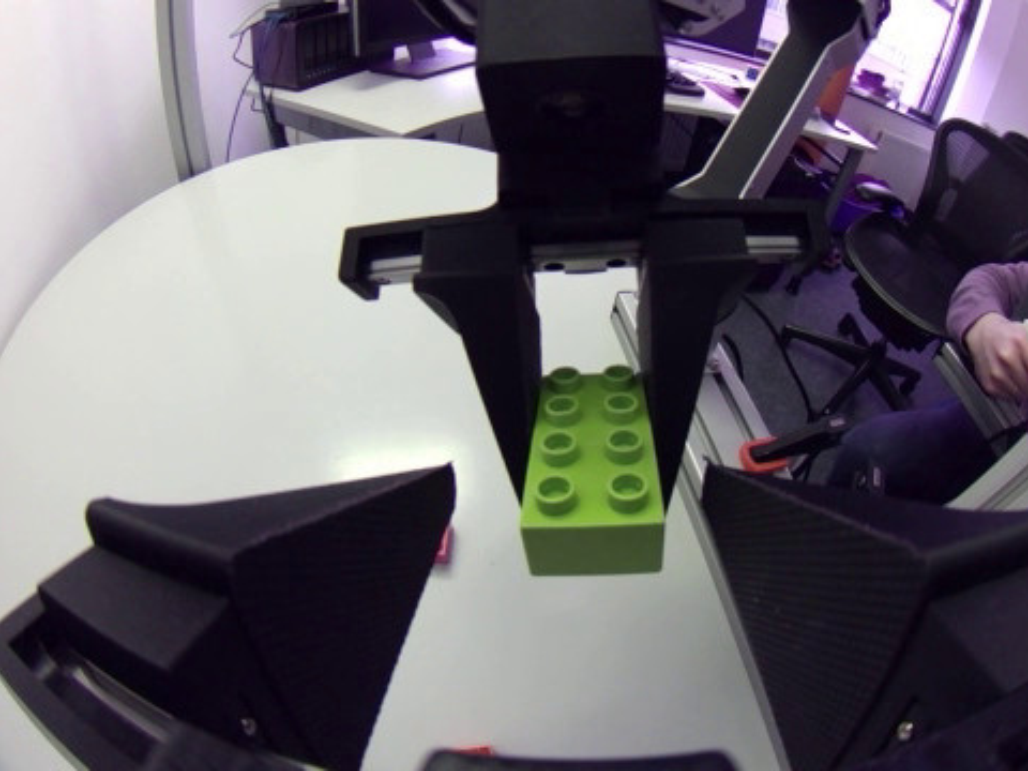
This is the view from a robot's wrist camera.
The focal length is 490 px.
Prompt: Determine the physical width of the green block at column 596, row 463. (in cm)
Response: 3.0 centimetres

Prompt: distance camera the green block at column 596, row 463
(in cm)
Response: 11.4 centimetres

